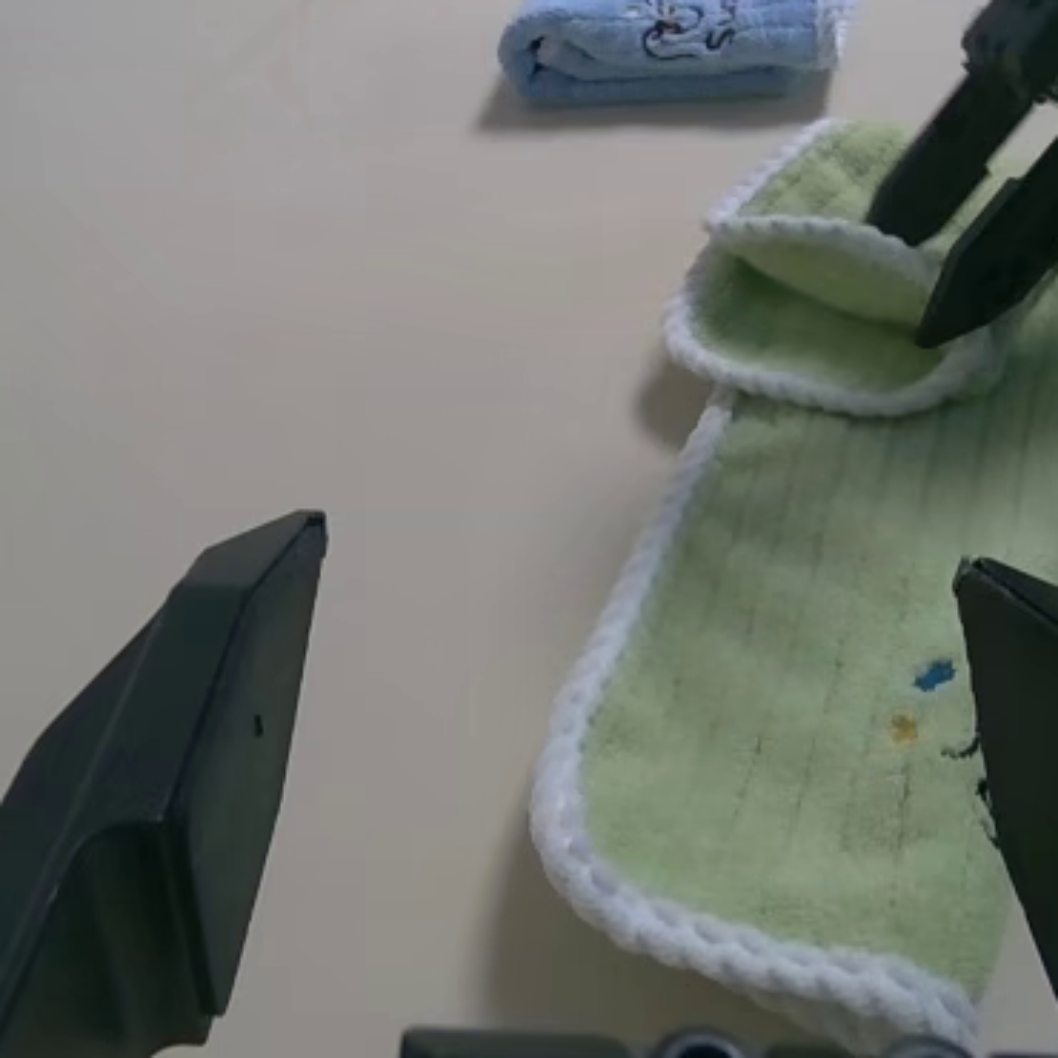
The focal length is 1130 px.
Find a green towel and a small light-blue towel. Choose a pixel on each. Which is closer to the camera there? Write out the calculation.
Green towel: pixel (762, 802), depth ≈ 25.6 cm
Small light-blue towel: pixel (653, 1), depth ≈ 46.6 cm
Compare the depths: 25.6 < 46.6
Closer to the camera: green towel
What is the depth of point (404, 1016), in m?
0.245
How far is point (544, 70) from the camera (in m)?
0.484
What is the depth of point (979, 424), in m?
0.334
